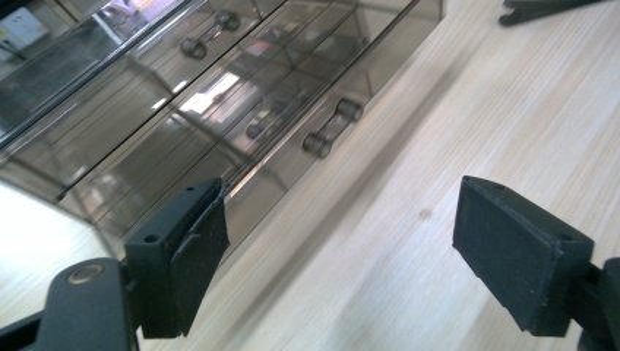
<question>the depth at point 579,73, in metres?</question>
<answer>Around 0.178 metres.</answer>
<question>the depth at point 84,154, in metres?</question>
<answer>Around 0.157 metres.</answer>
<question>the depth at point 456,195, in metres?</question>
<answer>Around 0.162 metres.</answer>
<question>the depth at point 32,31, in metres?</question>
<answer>Around 1.055 metres.</answer>
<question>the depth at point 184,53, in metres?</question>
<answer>Around 0.169 metres.</answer>
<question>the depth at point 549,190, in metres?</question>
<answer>Around 0.147 metres.</answer>
